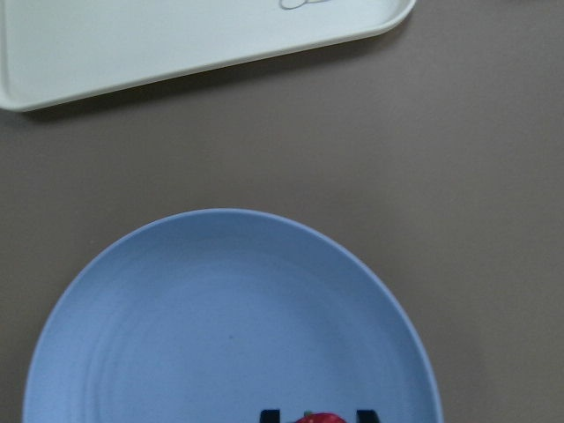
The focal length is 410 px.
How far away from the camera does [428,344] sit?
232mm

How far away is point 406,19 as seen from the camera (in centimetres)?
26.4

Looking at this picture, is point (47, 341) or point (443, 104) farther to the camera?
point (443, 104)

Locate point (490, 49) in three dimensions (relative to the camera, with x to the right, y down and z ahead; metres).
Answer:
(0.130, -0.100, 0.255)

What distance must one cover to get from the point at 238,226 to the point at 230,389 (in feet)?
0.315

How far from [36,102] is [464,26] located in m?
0.286

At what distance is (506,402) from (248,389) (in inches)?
5.65

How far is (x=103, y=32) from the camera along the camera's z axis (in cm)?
28.9

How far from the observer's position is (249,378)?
238mm

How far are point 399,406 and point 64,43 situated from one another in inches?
12.68

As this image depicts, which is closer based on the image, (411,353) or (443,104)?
(411,353)

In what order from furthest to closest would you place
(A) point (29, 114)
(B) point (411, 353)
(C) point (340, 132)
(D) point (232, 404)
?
1. (A) point (29, 114)
2. (C) point (340, 132)
3. (D) point (232, 404)
4. (B) point (411, 353)

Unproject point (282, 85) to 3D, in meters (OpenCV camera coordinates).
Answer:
(0.000, -0.082, 0.267)

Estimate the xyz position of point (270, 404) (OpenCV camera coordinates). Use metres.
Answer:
(-0.007, 0.112, 0.234)

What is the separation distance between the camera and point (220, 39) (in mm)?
276

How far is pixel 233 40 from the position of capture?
275 mm

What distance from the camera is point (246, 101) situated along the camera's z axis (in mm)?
269

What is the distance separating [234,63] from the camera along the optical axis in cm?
26.7

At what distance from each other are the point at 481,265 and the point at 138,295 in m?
0.203

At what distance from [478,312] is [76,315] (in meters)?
0.231

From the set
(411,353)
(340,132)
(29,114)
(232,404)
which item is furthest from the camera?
(29,114)

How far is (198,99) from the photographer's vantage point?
0.273 m

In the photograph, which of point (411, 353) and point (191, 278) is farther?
point (191, 278)
